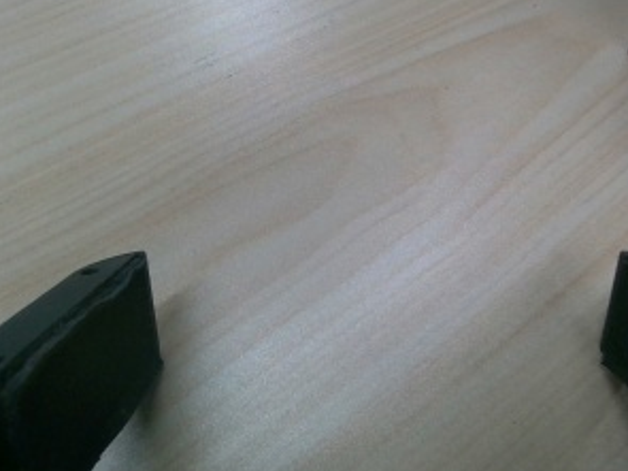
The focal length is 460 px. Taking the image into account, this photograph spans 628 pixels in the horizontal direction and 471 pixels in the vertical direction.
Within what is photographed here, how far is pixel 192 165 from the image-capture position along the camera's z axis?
125mm

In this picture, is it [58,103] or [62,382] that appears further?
[58,103]

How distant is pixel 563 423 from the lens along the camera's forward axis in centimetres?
9.3

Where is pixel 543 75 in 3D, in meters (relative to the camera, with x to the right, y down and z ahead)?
(0.069, -0.048, 0.135)

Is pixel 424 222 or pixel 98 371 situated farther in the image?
pixel 424 222

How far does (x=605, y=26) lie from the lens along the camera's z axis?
14.3 centimetres

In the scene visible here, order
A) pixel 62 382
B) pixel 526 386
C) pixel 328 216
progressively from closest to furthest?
pixel 62 382
pixel 526 386
pixel 328 216

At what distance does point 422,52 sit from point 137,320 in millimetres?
113

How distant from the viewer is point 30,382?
5.5 cm

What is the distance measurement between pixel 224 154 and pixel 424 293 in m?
0.06

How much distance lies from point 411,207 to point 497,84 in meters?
0.05

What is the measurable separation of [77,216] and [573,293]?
0.12 m

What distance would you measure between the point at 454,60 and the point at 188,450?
0.414ft

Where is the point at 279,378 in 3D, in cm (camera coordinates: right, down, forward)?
(-0.7, 3.0, 9.9)

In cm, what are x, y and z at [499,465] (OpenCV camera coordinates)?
(3.7, 4.6, 9.0)

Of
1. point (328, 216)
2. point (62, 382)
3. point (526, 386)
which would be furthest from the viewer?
point (328, 216)

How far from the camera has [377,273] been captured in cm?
10.9

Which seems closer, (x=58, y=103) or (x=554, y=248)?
(x=554, y=248)

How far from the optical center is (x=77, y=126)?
0.13m

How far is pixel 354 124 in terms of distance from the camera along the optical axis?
0.425ft

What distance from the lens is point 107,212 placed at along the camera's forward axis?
12.0 cm

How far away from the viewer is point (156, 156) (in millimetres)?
127

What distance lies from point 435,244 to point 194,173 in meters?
0.07
